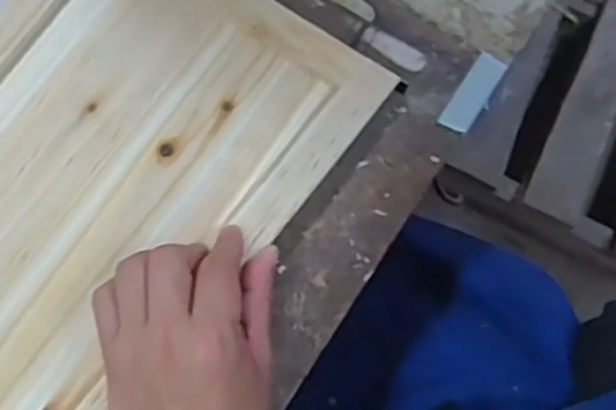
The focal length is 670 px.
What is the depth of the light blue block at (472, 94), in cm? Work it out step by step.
Endpoints: (495, 57), (450, 130)
True size ≈ 5.9 cm
Size in pixels = √((495 - 450)² + (130 - 57)²) = 86 px
Distance = focal length × true size / size in pixels = 670 × 5.9 / 86 = 46.0 cm
